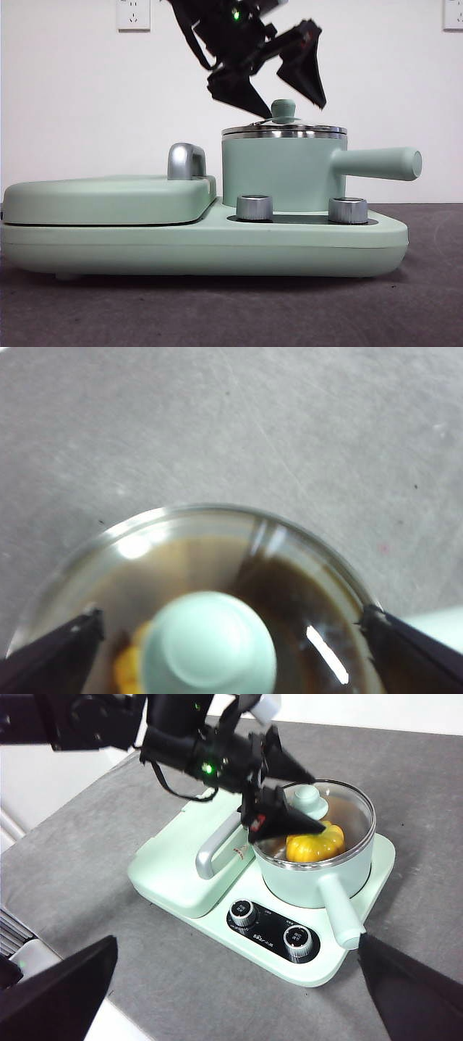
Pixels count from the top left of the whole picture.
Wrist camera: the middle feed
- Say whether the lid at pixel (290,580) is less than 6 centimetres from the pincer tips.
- yes
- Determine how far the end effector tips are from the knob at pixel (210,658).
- 2 centimetres
